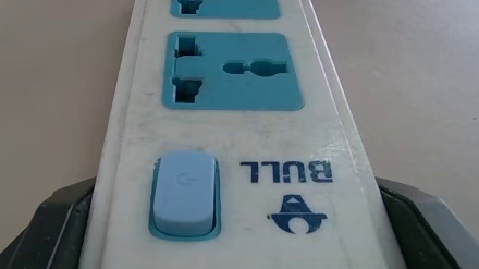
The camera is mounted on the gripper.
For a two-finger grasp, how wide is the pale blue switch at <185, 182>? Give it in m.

0.011 m

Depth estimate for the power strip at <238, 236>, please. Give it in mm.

77 mm

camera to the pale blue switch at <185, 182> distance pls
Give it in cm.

8.2 cm

